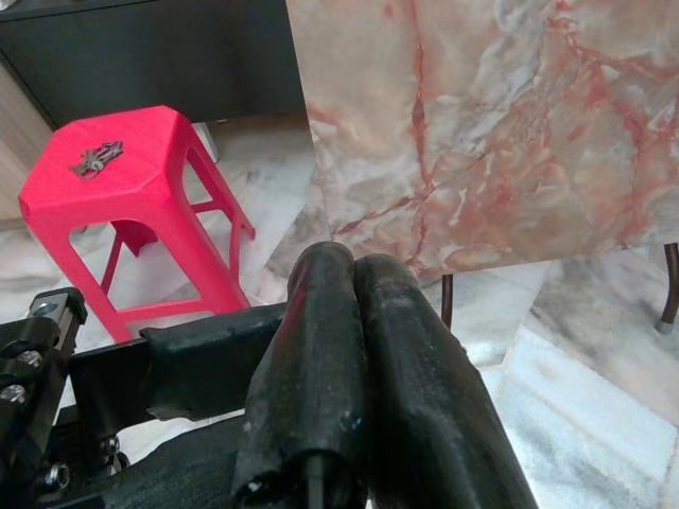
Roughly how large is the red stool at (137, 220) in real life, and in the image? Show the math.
Real size ≈ 46.5 cm
Edge pixels: (77, 121), (192, 311)
Apparent size = √((192 − 77)² + (311 − 121)²) = 222 px
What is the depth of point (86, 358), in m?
0.125
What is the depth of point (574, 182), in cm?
63.0
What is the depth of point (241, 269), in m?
1.129
